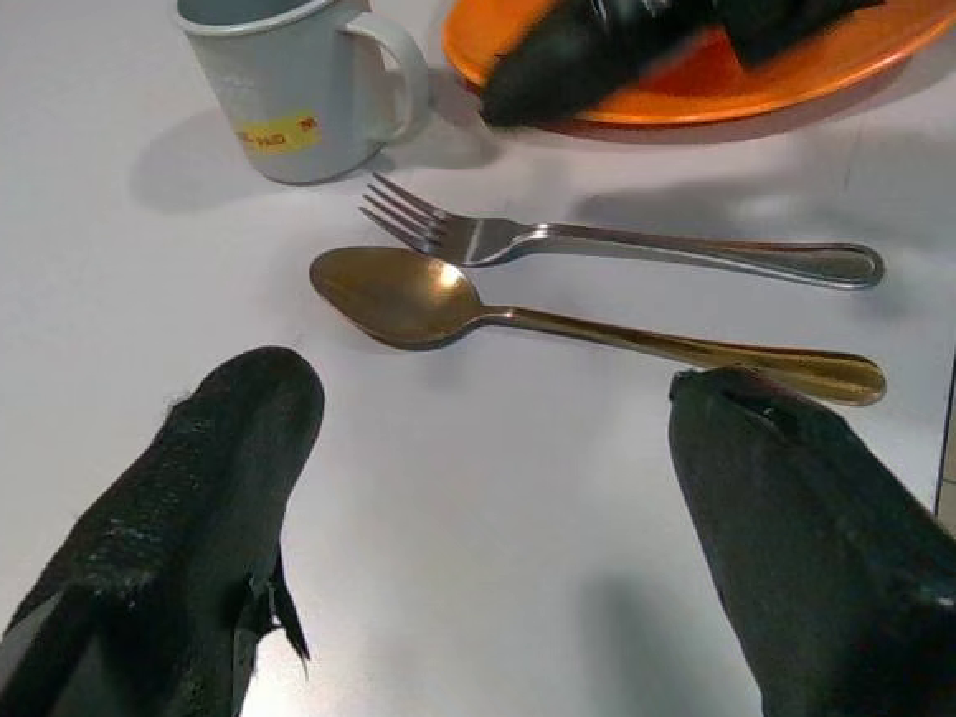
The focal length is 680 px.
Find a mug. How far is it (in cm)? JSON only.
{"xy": [286, 37], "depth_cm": 25.1}
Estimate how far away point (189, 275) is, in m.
0.29
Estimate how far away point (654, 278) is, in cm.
24.0
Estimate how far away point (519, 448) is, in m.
0.21
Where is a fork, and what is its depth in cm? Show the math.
Position in the image: (463, 240)
Edges: (361, 211), (869, 285)
Size in the image = sqrt((869 - 361)^2 + (285 - 211)^2) = 513 px
Actual size: about 18.8 cm
Depth = focal length * actual size / size in the image = 680 * 18.8 / 513 = 24.9 cm
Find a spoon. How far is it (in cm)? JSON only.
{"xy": [407, 298], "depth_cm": 25.5}
